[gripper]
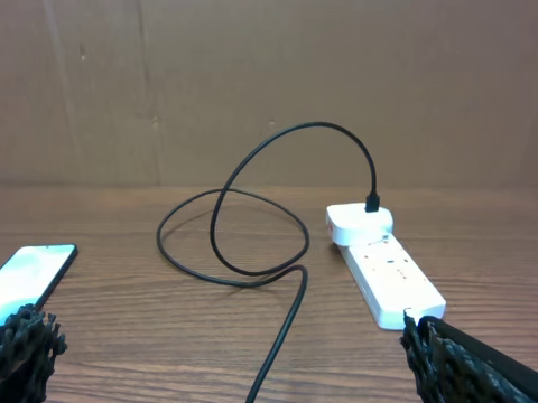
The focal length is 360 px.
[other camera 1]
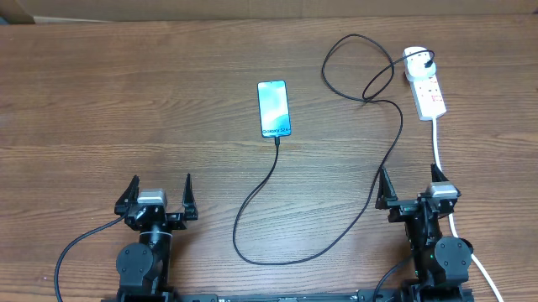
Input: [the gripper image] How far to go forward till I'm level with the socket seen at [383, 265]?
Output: 24.4 centimetres
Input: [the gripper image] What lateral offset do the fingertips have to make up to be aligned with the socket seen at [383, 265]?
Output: 15.1 centimetres to the right
